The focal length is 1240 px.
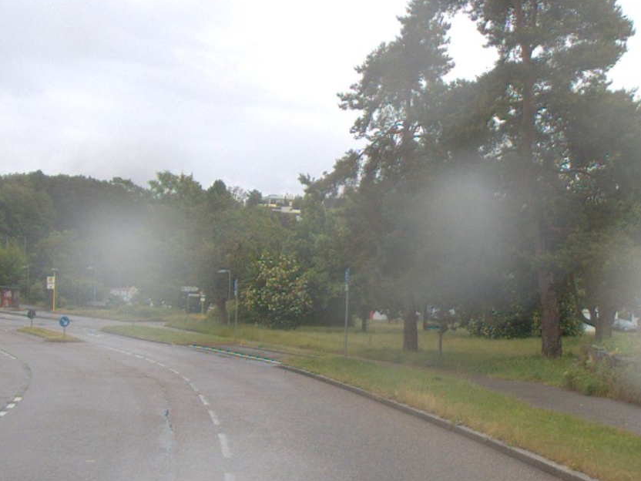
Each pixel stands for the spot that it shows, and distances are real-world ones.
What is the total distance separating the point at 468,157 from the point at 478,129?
5.97m

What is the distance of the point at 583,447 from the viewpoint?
42.9ft

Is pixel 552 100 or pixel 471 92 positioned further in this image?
pixel 471 92

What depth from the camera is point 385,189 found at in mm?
49311

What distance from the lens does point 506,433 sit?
51.1ft

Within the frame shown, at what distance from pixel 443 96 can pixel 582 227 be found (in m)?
8.30

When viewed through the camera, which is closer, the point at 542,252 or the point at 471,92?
the point at 542,252

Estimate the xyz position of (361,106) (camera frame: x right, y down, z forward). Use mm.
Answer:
(1674, -5091, 50294)

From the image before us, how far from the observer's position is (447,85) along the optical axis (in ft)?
149

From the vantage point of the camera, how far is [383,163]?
50.2 m

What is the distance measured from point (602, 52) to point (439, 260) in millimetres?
7438

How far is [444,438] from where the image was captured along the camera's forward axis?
16425 mm

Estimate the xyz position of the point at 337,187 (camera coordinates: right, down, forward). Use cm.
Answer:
(67, -204, 5091)

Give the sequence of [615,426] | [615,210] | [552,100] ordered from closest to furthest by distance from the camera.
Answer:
[615,426], [552,100], [615,210]

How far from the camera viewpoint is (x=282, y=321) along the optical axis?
7787cm

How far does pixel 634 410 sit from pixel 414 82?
34.6 meters

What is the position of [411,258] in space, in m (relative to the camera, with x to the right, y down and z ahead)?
(3.28, 0.61, 44.66)

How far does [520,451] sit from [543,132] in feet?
95.8

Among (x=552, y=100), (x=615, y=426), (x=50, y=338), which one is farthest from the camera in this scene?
(x=50, y=338)

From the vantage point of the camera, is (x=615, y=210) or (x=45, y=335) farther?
(x=45, y=335)

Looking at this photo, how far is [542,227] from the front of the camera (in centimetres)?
3890

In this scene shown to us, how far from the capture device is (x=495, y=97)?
121 ft

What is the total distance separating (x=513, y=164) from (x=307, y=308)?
43.2 meters
